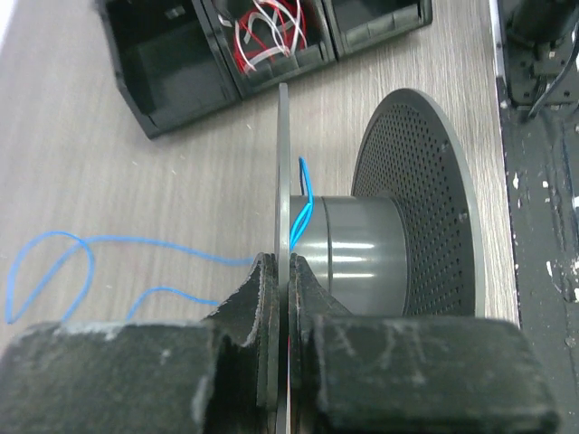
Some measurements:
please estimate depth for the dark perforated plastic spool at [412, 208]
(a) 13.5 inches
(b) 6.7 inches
b
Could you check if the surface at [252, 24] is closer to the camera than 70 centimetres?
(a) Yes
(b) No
a
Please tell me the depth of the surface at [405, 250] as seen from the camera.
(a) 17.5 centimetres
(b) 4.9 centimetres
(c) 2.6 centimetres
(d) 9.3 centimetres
a
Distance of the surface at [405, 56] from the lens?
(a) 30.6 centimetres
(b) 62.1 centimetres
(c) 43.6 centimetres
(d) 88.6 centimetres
c
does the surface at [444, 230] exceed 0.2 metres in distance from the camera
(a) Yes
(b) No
b
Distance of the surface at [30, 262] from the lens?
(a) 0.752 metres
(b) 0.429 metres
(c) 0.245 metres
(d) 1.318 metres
b
